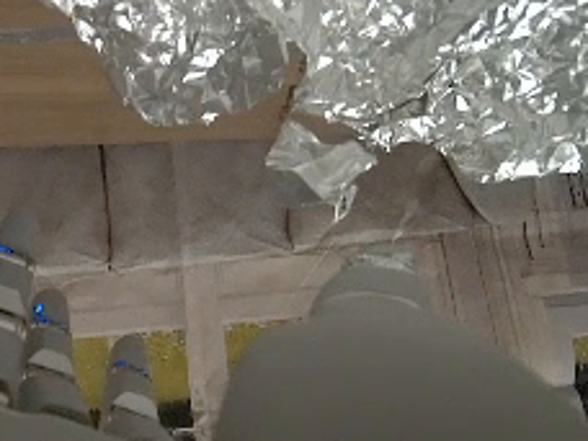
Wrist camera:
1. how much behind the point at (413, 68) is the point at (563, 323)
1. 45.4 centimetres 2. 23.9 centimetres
1
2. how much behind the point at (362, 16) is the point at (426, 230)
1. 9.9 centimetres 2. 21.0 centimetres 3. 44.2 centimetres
3
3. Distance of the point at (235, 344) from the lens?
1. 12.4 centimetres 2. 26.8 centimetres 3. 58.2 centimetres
3
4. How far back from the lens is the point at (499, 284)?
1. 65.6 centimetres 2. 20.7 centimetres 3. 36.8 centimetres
1
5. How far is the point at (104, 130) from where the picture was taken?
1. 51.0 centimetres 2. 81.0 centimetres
1
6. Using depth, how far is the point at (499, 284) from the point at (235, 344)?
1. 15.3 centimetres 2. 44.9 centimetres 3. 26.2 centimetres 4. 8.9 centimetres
3
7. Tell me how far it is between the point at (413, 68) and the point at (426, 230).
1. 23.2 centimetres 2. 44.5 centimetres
2
